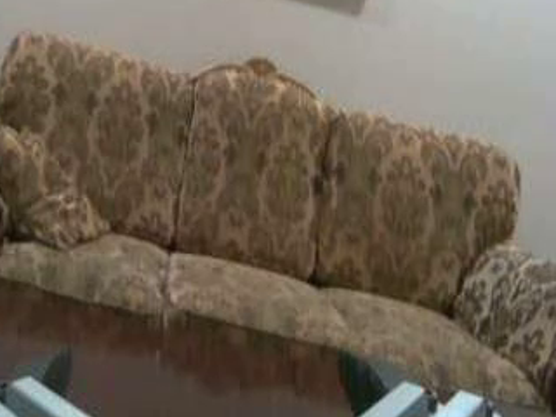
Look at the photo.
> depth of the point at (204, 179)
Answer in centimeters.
I'd estimate 215.5 centimeters.
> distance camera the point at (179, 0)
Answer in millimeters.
Maybe 2416 millimeters.
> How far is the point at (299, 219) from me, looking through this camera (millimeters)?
Estimated at 2221 millimeters.
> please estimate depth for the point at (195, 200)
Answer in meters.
About 2.140 meters from the camera.
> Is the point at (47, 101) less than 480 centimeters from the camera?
Yes.
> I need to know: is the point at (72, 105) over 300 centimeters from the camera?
No.
